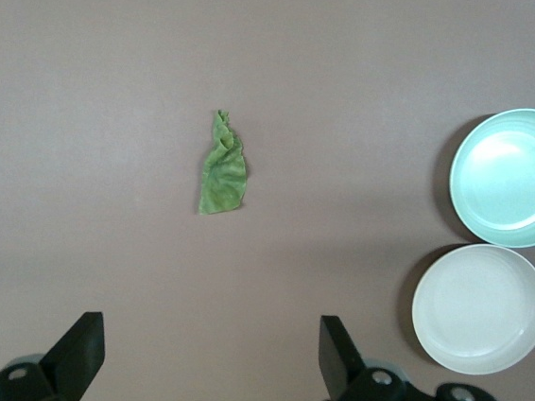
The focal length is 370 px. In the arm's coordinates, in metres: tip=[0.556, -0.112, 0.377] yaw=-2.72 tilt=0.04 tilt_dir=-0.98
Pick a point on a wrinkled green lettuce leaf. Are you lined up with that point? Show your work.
Wrinkled green lettuce leaf: at (225, 174)
Spot straight below the gripper: (230, 223)
Gap right in the image ~ -0.006 m
Gap up in the image ~ 0.073 m
Image right, in the arm's axes = (cos(yaw), sin(yaw)) = (cos(-2.72), sin(-2.72)) = (-0.912, -0.409)
Image up, in the arm's axes = (-sin(yaw), cos(yaw)) = (0.409, -0.912)
Move = gap right * image right + gap up * image up = -0.006 * (-0.912, -0.409) + 0.073 * (0.409, -0.912) = (0.035, -0.064) m
Target = tip + move = (0.556, -0.112) + (0.035, -0.064) = (0.591, -0.176) m
Distance to move = sqrt(0.035**2 + (-0.064)**2) = 0.073 m
Lined up (within 0.02 m)? 0.073 >= 0.02, so no
